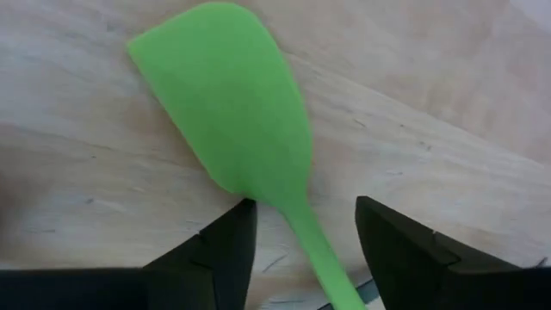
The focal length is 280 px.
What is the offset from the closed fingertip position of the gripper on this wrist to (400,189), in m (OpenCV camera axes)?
(0.038, -0.007, 0.000)

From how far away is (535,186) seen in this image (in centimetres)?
13.3

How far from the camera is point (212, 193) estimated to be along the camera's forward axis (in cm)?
8.7

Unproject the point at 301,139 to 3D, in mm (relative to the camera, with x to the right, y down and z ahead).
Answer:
(7, -6, 86)

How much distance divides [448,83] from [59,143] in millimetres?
119

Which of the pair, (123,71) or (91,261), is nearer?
(123,71)

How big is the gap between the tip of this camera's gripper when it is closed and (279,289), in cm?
3.7

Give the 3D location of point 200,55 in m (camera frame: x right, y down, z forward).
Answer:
(-0.019, -0.025, 0.069)

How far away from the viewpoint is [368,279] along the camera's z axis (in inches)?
5.07

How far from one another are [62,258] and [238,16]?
88 millimetres

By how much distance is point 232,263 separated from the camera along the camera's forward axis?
0.239 ft

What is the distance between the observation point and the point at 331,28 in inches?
3.03

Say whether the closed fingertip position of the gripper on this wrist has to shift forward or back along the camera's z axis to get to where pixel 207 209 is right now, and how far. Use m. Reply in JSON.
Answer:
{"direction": "back", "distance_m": 0.020}

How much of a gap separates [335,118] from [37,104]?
0.079m

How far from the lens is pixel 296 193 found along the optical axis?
0.094 m

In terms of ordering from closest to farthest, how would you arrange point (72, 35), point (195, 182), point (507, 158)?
1. point (72, 35)
2. point (195, 182)
3. point (507, 158)

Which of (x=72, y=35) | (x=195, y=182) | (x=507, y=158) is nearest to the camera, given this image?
(x=72, y=35)

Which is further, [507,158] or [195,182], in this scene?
[507,158]

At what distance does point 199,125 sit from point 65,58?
3.3 cm

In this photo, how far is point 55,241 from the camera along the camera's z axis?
3.21 inches

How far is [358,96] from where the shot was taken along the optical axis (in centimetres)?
8.8

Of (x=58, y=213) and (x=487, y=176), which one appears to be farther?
(x=487, y=176)

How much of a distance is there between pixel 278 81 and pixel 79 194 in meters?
0.064

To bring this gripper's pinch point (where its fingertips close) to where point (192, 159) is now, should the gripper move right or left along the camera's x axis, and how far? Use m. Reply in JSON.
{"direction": "left", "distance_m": 0.035}

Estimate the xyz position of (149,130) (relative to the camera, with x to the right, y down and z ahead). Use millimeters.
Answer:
(-34, -7, 74)

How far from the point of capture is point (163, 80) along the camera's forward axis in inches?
2.71

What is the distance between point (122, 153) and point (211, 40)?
0.127 ft
